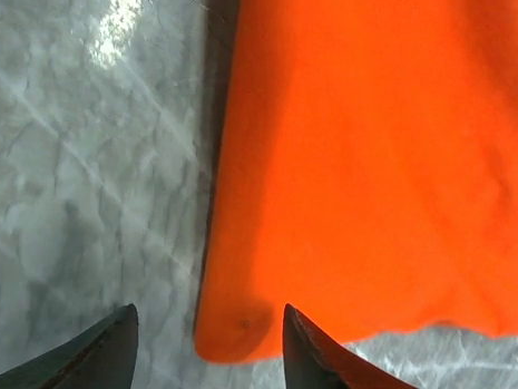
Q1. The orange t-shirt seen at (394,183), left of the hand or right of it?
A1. right

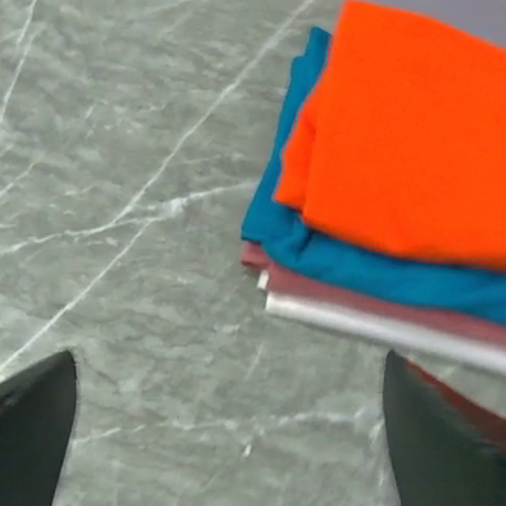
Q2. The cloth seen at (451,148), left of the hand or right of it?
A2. right

